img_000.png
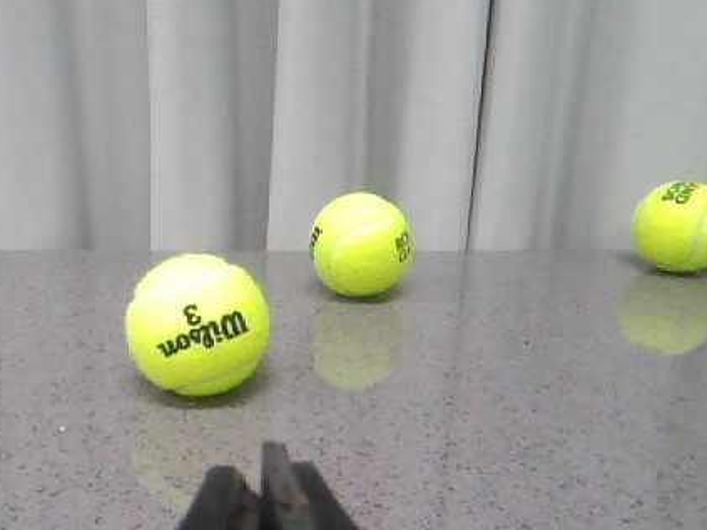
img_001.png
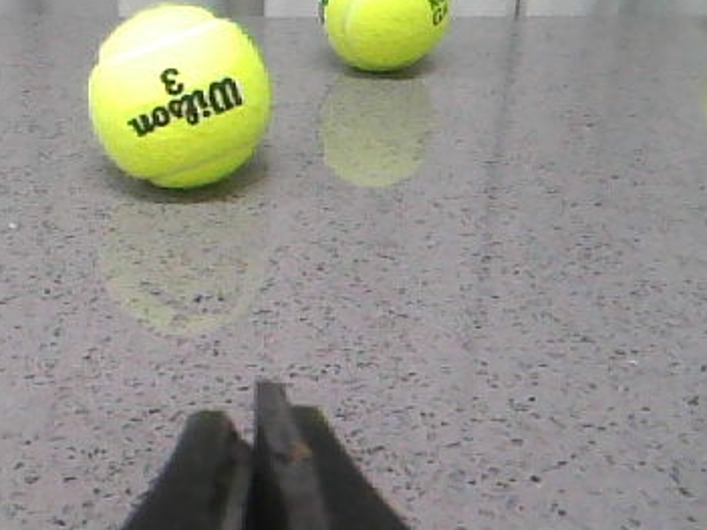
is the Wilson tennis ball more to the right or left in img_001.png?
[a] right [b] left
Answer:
[b]
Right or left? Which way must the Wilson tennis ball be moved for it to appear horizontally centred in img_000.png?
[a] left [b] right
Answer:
[b]
